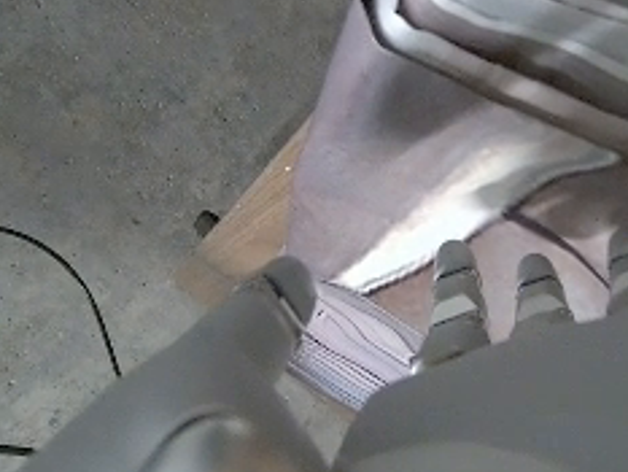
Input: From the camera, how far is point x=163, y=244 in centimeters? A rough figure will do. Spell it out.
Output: ninety-three centimetres
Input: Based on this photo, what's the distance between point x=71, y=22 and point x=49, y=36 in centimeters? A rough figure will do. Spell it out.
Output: three centimetres
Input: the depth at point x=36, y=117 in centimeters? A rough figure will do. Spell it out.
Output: ninety-two centimetres
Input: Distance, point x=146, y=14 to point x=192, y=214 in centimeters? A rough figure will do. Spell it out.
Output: thirty centimetres
